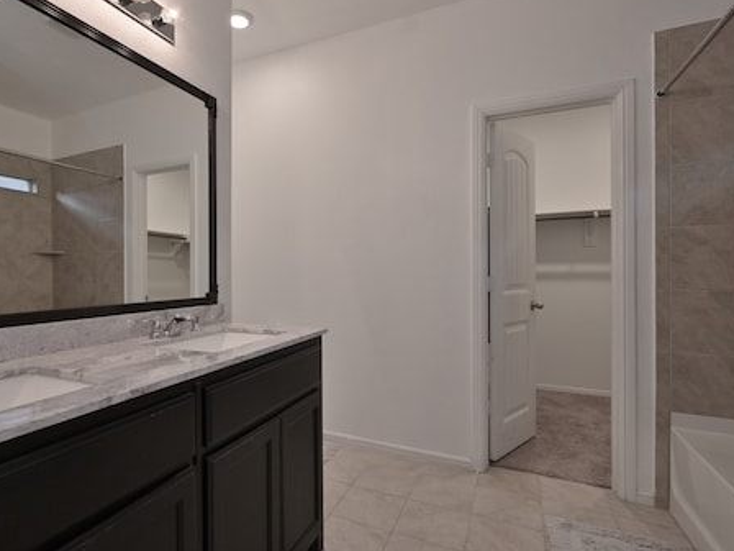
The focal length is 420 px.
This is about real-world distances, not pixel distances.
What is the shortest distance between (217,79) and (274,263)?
1336 millimetres

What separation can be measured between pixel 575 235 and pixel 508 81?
218 centimetres

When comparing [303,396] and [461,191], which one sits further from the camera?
[461,191]

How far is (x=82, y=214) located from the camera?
4.31ft

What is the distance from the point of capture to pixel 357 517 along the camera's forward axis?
2.03m

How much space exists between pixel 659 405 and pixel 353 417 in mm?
1628

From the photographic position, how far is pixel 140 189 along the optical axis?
1527 millimetres

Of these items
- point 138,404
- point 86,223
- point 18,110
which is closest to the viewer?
point 138,404

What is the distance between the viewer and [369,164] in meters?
2.73

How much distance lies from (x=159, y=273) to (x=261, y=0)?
176cm

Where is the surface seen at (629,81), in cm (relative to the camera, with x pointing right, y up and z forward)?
(128, 97, 231)

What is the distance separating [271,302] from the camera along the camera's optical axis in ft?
9.75

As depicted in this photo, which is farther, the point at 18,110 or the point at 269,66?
the point at 269,66

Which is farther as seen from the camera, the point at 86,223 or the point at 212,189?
the point at 212,189

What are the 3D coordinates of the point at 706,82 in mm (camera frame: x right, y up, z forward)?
(1537, 890, 2198)

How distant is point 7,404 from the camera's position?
2.84 ft

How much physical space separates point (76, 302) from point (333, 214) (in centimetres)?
178

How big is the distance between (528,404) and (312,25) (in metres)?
2.85

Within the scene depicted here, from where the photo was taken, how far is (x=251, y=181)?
9.82 feet

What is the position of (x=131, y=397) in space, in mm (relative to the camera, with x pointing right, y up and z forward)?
(-505, -261, 839)

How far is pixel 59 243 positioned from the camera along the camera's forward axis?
1.23 meters

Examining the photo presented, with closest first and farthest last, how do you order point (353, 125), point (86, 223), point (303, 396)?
point (86, 223), point (303, 396), point (353, 125)

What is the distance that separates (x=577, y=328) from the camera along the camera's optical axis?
422 centimetres
